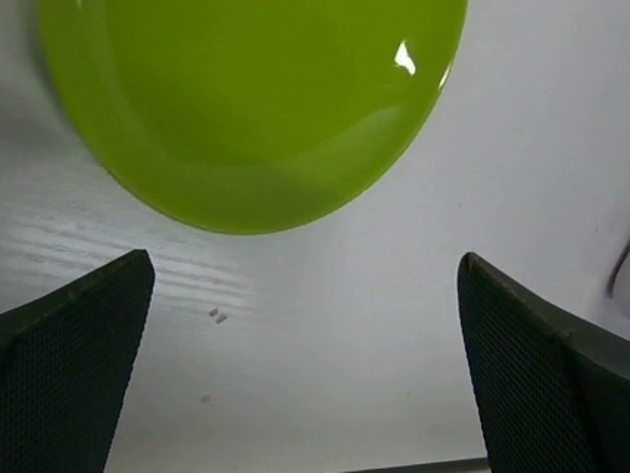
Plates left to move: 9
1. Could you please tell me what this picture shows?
A shiny green plate sits on a white surface, with two dark gripper fingers reaching in from the lower corners.
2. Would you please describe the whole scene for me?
A glossy green plate, partly cut off by the top of the photo, rests on a white surface with a few small dark marks. Two dark, textured gripper fingers are visible at the lower left and lower right. Part of a pale object can be seen at the right edge.
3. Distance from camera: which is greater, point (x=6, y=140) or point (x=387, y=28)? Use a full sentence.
Depth comparison of point (x=6, y=140) and point (x=387, y=28): the farther is point (x=387, y=28).
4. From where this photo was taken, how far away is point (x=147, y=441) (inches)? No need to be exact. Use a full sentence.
Point (x=147, y=441) is at a depth of 9 in.
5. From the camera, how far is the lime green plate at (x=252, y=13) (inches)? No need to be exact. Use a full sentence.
The camera depth at the lime green plate at (x=252, y=13) is 7 in.
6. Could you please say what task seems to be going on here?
Possibly reaching for or placing a plate
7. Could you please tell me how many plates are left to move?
There are 9 plates left to move.
